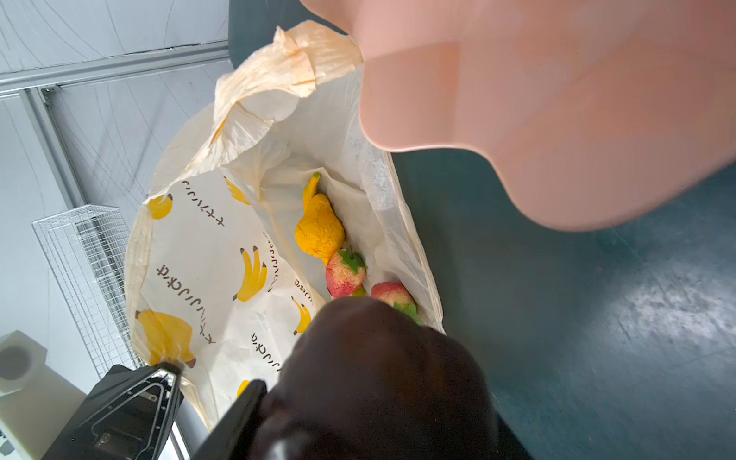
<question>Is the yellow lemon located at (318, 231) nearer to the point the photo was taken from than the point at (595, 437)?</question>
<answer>no</answer>
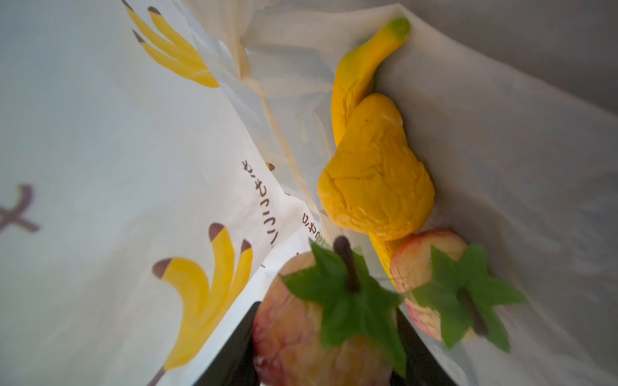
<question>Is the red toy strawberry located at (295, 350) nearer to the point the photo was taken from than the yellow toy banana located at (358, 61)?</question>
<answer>yes</answer>
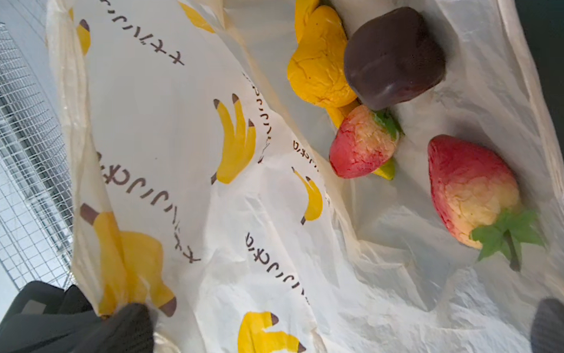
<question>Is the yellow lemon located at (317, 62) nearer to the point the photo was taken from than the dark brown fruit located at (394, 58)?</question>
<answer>no</answer>
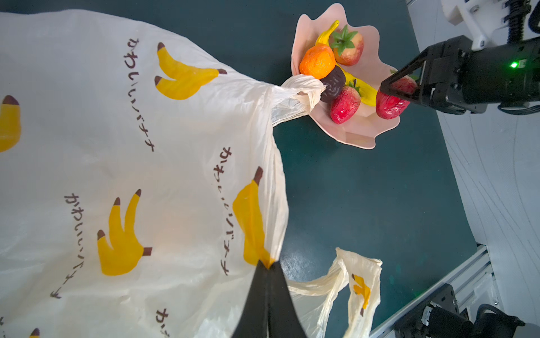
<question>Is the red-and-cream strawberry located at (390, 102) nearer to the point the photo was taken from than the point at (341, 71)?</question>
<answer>yes</answer>
